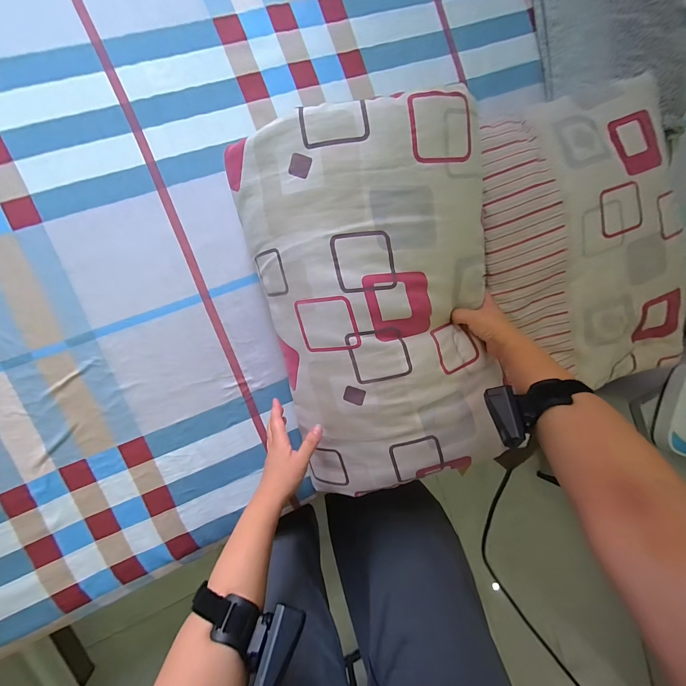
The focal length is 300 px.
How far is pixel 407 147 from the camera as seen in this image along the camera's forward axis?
36.4 cm

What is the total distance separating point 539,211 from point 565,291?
0.482ft

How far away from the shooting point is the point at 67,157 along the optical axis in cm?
47.3

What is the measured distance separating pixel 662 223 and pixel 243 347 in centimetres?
76.0

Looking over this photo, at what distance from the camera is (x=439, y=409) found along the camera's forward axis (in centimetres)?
45.1

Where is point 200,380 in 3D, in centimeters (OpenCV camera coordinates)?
(-25.8, 6.8, 54.9)

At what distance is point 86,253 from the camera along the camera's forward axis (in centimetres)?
50.1

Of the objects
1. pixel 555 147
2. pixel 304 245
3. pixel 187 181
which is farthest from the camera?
pixel 187 181

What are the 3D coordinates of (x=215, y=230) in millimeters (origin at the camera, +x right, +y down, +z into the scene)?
(-221, -197, 525)

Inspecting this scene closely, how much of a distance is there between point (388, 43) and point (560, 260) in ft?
1.729

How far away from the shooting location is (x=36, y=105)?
1.581 feet

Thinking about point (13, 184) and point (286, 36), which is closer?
point (13, 184)

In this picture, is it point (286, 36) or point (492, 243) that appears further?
point (286, 36)

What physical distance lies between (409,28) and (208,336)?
70.2 cm

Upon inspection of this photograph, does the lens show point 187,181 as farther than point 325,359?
Yes

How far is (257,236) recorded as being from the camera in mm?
434

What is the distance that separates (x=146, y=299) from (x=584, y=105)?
0.806 m

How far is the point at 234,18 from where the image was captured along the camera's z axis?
52.8cm

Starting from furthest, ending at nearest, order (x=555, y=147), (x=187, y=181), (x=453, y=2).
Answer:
(x=453, y=2)
(x=187, y=181)
(x=555, y=147)

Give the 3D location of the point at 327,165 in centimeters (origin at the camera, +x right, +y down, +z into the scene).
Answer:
(-1.9, -21.6, 36.7)

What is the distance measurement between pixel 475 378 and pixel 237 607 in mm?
420

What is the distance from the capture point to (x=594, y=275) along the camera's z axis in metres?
0.507

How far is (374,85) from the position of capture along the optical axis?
0.573 m
